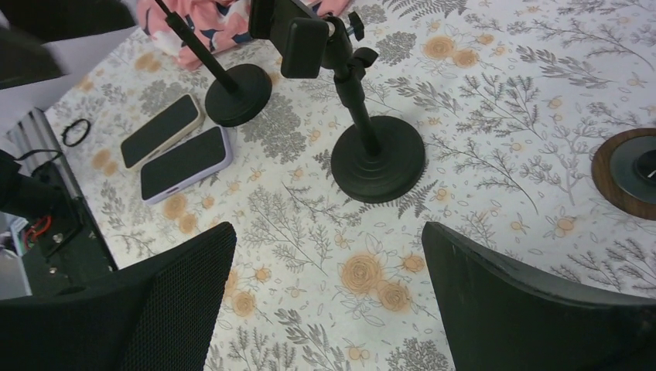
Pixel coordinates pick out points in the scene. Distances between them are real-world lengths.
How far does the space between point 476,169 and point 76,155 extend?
66.4cm

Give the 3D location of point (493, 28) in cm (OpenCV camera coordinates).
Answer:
(21.1, -20.9, 43.1)

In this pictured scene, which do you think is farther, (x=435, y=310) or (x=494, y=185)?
(x=494, y=185)

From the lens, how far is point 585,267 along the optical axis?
0.30 metres

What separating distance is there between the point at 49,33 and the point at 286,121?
28.8cm

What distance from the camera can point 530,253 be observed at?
31.4 cm

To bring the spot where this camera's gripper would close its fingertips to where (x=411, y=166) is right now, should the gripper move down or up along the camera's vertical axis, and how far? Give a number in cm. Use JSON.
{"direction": "up", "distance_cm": 4.4}

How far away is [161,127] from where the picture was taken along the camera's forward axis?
1.769ft

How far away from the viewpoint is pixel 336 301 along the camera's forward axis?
353 mm

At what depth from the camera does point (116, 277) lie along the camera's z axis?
0.09 meters

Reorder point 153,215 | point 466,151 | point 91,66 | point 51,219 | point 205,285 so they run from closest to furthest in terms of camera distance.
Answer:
1. point 205,285
2. point 466,151
3. point 153,215
4. point 51,219
5. point 91,66

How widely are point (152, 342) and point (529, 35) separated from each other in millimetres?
495

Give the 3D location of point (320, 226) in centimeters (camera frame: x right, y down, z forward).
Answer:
(-1.2, 4.4, 39.3)

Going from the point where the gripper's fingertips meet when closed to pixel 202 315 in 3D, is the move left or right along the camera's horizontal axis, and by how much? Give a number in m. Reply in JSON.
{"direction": "left", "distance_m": 0.043}

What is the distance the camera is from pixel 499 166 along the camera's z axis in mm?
357

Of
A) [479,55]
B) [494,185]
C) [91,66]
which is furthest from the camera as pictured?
[91,66]

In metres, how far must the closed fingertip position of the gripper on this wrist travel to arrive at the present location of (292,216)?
0.27

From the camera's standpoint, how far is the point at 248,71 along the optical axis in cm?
52.2

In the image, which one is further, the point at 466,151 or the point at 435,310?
the point at 466,151

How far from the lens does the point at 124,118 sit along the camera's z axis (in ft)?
1.97

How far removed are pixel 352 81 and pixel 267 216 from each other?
21.6 centimetres

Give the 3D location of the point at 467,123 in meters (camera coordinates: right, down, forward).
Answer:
(0.159, -0.077, 0.388)

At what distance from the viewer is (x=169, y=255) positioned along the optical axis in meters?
0.10

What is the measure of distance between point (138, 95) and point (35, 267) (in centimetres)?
32.8

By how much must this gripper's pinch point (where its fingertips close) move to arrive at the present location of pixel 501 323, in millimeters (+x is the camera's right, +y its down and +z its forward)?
(43, 15, -66)

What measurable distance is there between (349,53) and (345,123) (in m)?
0.19

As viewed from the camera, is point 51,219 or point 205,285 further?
point 51,219
